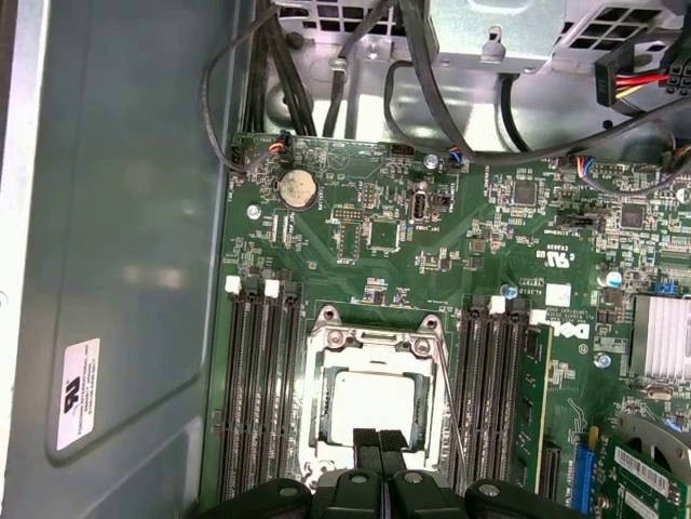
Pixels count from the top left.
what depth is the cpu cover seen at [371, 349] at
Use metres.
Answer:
Close to 0.226 metres.
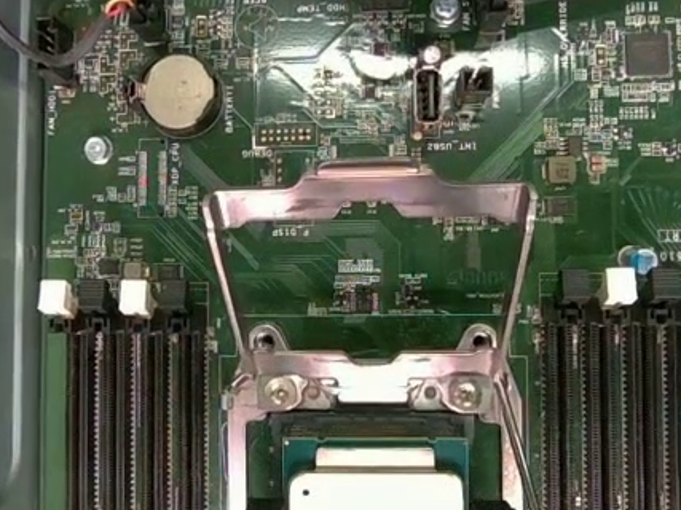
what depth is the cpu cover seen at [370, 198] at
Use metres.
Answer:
Close to 0.165 metres.
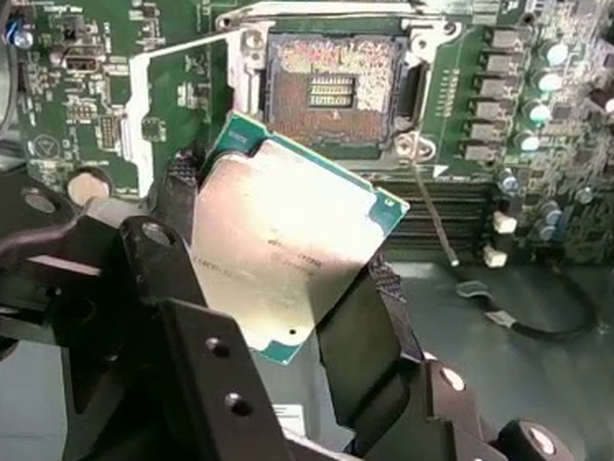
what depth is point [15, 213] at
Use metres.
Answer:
Close to 0.098 metres.
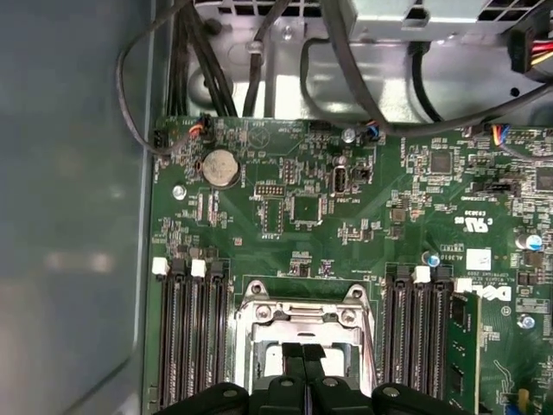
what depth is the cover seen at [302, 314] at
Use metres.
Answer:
Close to 0.186 metres.
